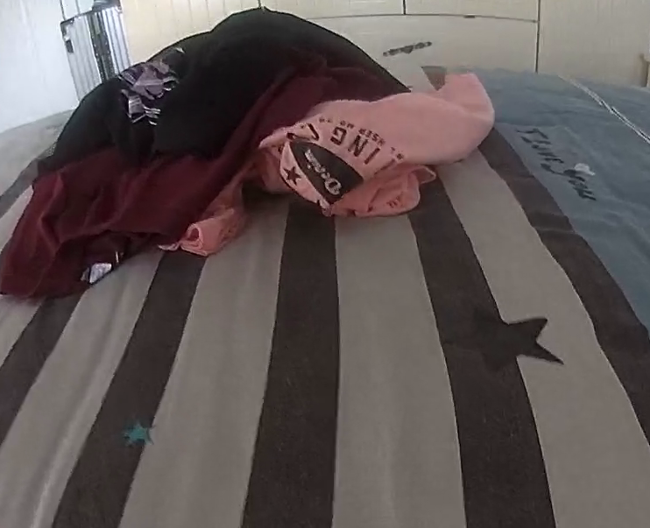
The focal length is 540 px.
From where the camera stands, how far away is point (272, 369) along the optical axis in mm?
298

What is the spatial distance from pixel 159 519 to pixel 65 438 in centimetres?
8.9

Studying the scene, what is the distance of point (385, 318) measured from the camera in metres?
0.33

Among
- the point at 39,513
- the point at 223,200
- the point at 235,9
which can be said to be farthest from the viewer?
the point at 235,9

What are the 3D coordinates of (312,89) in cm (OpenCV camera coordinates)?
(-1.1, -15.7, 46.4)

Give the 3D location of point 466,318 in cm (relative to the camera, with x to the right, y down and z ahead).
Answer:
(8.7, 3.1, 32.3)

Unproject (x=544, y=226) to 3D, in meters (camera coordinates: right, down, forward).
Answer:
(0.178, -0.038, 0.420)

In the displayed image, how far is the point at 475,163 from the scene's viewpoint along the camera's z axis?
0.53 m

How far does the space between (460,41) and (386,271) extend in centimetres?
131.5

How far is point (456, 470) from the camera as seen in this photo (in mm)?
229

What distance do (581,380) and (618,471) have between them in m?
0.06

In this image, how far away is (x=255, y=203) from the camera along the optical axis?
483 millimetres

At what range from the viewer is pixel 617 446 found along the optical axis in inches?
9.09

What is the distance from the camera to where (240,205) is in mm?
465

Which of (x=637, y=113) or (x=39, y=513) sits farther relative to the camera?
(x=637, y=113)

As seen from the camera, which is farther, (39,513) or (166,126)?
(166,126)

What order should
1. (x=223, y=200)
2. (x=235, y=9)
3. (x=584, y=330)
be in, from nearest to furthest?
1. (x=584, y=330)
2. (x=223, y=200)
3. (x=235, y=9)

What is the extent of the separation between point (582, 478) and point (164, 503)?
199mm

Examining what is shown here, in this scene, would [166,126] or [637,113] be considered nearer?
[166,126]

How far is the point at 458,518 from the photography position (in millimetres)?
207

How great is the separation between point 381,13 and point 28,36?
143.0 centimetres

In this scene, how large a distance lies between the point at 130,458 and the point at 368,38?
4.713 ft

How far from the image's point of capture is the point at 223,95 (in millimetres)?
440
